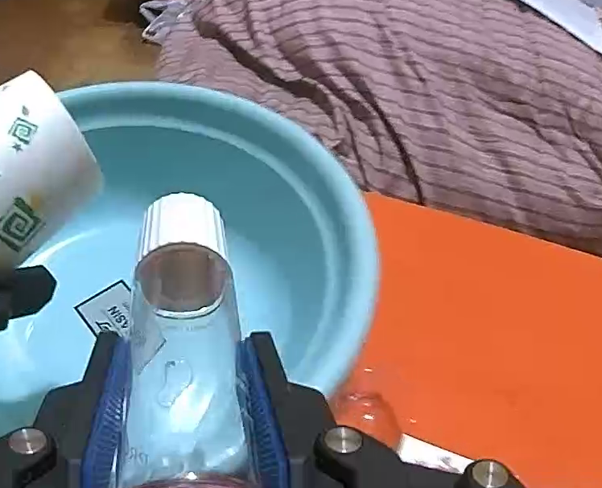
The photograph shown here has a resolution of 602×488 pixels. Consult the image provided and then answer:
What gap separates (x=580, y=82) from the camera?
22.28 inches

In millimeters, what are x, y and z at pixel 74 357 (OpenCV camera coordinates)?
(-130, 69, 265)

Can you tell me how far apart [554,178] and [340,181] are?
1.364 feet

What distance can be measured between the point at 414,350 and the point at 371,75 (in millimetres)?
342

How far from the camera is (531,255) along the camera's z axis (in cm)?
38.6

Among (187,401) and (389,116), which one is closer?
(187,401)

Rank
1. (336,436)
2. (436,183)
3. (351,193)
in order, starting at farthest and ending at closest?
1. (436,183)
2. (351,193)
3. (336,436)

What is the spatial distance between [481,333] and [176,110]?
0.847 ft

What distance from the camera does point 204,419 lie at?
9.5 cm

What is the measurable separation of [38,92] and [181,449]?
11.7 cm

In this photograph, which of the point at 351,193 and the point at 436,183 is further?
the point at 436,183

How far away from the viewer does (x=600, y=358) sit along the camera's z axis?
326mm

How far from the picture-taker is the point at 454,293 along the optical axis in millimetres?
348

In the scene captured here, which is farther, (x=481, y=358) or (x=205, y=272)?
(x=481, y=358)

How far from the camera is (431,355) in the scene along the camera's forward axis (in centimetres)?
31.1

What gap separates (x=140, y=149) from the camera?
320mm

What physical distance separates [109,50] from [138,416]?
5.899ft

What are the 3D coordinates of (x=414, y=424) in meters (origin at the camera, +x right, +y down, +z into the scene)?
(0.072, 0.107, 0.278)

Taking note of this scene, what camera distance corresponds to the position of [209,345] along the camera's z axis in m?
0.111

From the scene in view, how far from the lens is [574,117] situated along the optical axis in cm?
56.3

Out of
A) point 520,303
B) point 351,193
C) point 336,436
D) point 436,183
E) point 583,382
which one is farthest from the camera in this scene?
point 436,183

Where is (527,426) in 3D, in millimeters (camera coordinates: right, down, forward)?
(153, 117, 284)

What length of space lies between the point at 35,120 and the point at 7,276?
0.164 feet
